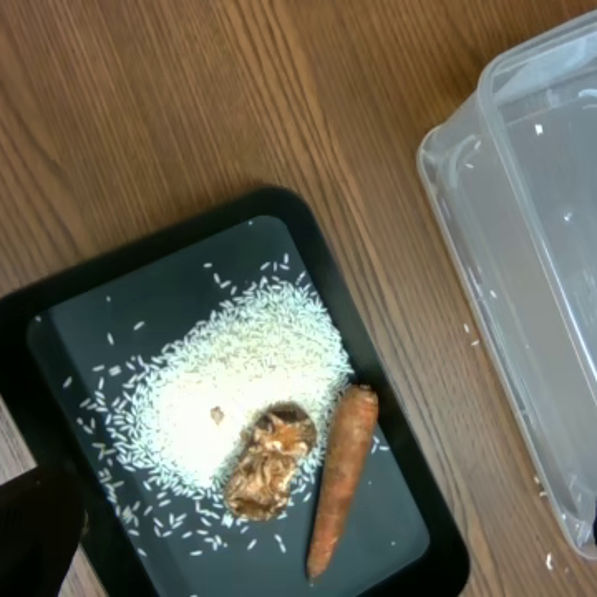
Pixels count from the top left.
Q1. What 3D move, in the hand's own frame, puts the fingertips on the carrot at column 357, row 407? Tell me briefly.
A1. It's 0.9 cm right, 12.9 cm down and 19.3 cm forward.

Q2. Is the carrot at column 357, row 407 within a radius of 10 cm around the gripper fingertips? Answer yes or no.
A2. no

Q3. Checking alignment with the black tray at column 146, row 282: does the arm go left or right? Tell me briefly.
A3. Left.

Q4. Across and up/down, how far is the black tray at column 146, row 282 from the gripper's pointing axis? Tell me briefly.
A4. Shift 11.7 cm left and 6.0 cm down.

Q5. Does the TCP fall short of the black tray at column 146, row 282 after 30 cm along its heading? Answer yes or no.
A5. no

